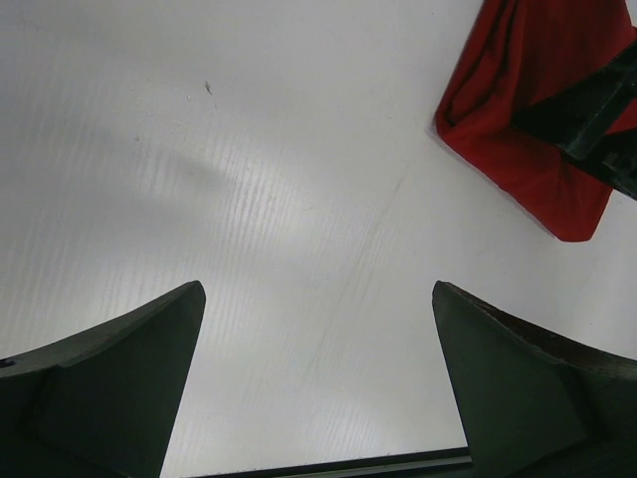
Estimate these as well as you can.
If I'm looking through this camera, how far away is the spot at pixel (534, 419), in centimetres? 7.9
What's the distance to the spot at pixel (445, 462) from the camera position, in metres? 0.458
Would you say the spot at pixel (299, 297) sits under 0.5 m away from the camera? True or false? True
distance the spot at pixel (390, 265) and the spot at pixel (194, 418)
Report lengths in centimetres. 19.2
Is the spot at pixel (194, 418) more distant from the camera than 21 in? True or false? False
